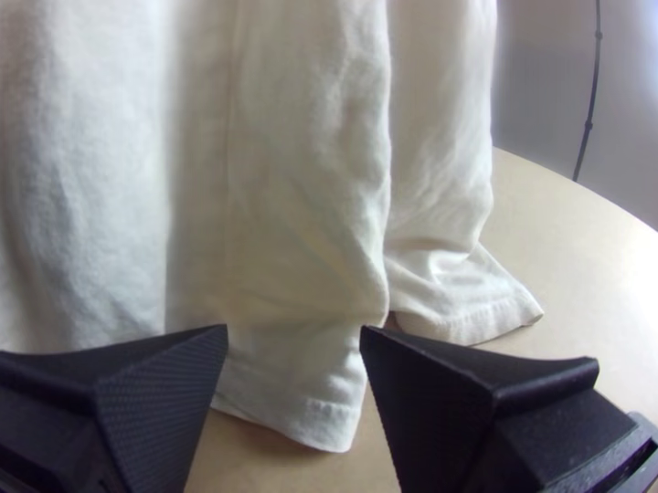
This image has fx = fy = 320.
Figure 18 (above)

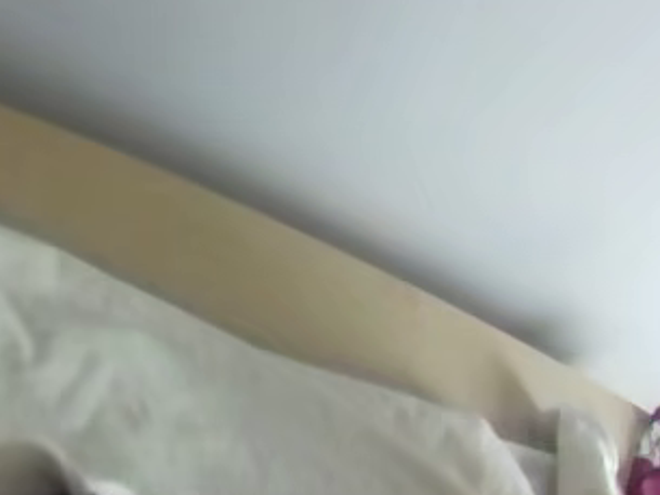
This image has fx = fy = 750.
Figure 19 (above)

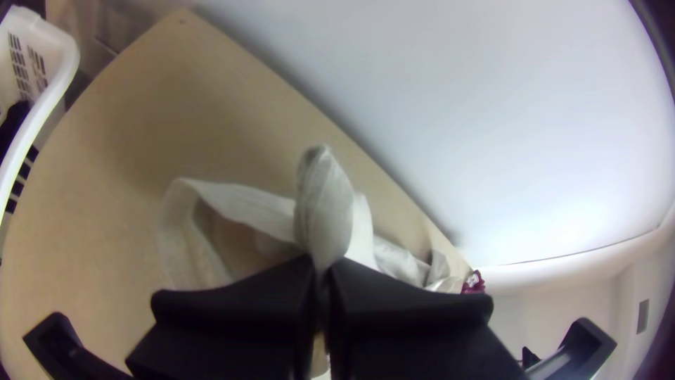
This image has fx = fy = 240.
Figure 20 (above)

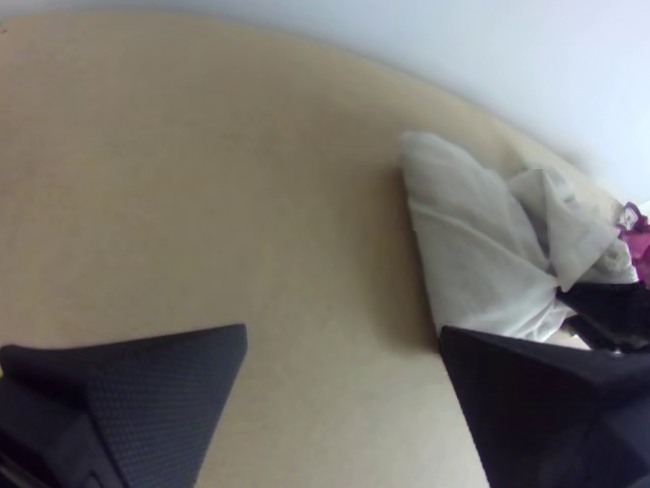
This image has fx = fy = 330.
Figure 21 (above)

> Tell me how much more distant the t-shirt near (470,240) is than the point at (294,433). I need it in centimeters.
3.5 cm
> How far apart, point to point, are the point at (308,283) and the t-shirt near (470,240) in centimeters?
10.9 cm
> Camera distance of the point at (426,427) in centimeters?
19.5 cm
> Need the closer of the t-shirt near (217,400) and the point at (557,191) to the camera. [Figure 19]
the t-shirt near (217,400)
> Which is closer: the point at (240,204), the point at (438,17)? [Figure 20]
the point at (240,204)
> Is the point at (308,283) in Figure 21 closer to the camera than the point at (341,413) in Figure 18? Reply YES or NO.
NO
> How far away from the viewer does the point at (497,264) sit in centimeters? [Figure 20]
98.9 cm
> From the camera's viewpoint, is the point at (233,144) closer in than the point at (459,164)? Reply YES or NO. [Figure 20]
YES
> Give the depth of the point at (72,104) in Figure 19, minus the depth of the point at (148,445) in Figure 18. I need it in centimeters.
42.9 cm
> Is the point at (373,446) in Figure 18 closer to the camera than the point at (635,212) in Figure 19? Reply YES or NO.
YES
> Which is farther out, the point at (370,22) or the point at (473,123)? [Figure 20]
the point at (473,123)
